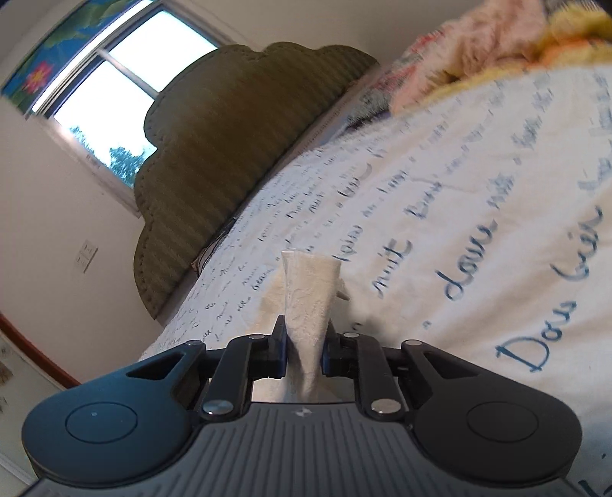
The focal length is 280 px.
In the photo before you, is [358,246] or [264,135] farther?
[264,135]

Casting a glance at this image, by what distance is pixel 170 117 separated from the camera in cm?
130.4

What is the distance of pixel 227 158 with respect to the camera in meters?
1.45

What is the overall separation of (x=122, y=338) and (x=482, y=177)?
1783 mm

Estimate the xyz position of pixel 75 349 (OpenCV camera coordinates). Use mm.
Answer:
(-1411, 558, 1268)

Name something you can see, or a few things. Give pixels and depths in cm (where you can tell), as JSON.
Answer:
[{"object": "window", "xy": [115, 88]}, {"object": "green padded headboard", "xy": [230, 145], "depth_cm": 144.3}, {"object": "towel", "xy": [310, 291]}]

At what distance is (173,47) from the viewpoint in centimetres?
131.4

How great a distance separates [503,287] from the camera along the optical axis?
11.5cm

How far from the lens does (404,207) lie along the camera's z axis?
22.7 centimetres

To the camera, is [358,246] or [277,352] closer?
[277,352]

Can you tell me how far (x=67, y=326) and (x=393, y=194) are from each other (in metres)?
1.87

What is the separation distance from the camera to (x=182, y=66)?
1363mm

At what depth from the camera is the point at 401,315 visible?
15.9cm

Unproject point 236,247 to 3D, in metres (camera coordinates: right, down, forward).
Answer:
(-0.148, -0.023, 0.598)

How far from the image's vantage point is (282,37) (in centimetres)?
147.5

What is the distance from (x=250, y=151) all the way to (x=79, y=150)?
105.0 centimetres

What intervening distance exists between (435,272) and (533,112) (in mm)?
174

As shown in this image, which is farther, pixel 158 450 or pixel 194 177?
pixel 194 177
